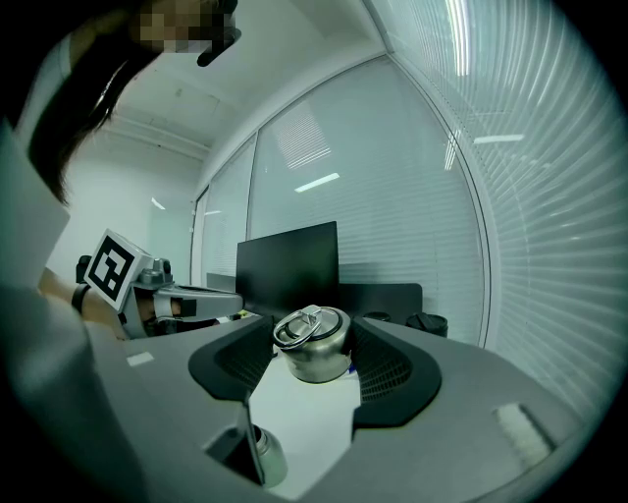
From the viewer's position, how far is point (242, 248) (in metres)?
0.754

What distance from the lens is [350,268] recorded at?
58.7cm

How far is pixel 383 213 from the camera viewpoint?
1.737 feet

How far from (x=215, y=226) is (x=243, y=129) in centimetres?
121.1

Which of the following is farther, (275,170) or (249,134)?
(249,134)

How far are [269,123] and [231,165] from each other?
0.698 meters

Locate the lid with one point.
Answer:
(325, 321)

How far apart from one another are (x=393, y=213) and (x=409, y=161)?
22.4 centimetres

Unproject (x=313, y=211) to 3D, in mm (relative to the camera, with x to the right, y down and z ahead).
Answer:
(-3, -164, 724)

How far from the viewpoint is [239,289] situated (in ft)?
2.399

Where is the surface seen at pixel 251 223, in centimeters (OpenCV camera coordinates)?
(-46.8, -16.0, 105.5)

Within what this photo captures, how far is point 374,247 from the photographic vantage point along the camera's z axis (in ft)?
1.774

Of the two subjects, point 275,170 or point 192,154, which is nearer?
point 275,170

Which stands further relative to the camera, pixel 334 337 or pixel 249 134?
pixel 249 134

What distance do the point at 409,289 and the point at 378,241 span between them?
208mm

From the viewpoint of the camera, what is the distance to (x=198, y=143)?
6.942ft

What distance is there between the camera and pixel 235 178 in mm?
1352

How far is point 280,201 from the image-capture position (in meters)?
0.882
